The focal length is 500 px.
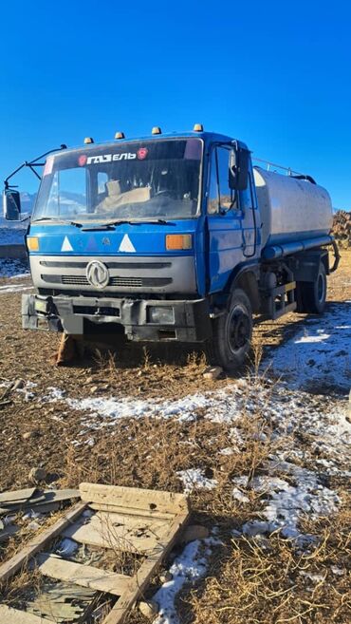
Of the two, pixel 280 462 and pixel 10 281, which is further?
pixel 10 281

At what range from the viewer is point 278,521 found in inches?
121

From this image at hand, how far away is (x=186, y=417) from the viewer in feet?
15.2

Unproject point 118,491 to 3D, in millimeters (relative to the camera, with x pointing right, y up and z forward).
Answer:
(-369, -1154, 3230)

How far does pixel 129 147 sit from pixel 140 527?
4.10 meters

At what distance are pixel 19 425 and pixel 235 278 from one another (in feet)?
9.52

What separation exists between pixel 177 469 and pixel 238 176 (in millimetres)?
3297

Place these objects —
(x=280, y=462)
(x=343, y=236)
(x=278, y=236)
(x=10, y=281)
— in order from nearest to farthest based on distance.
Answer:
(x=280, y=462) → (x=278, y=236) → (x=10, y=281) → (x=343, y=236)

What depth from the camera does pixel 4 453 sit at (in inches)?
165

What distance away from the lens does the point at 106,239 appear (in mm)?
5293

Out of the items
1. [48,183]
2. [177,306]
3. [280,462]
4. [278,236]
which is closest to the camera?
[280,462]

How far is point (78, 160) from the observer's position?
5965mm

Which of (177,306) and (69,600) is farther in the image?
(177,306)

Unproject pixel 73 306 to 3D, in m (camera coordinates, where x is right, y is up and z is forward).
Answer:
(-1.17, 0.07, 5.74)

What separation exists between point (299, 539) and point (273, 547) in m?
0.17

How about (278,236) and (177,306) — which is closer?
(177,306)

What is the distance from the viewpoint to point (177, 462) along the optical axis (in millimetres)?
3809

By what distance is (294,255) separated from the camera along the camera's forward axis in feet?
31.2

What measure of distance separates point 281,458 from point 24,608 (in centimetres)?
220

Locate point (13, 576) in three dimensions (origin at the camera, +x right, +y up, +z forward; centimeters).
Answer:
(-84, -137, 262)

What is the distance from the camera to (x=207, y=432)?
435 centimetres

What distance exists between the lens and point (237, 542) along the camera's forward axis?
2.86 meters

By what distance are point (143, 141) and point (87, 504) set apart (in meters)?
3.88
